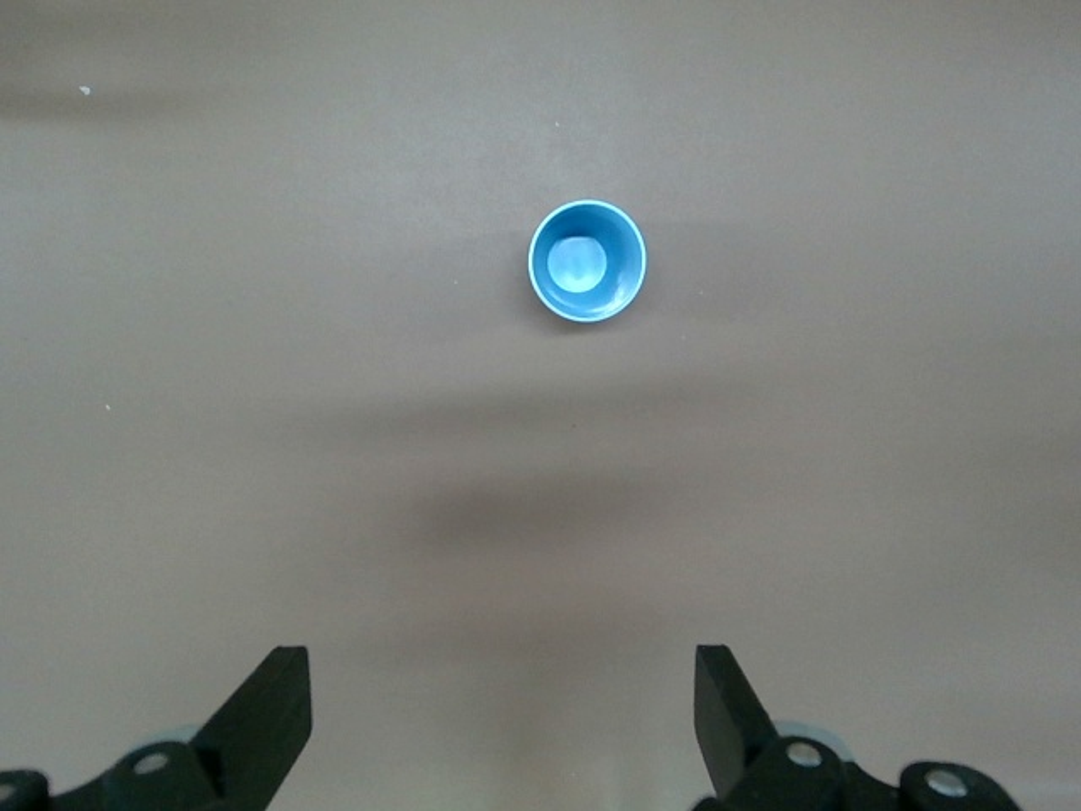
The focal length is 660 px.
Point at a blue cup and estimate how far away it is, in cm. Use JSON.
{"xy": [586, 252], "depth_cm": 52.8}
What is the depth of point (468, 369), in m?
0.55
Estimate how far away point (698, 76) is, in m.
0.51
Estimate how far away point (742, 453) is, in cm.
57.5
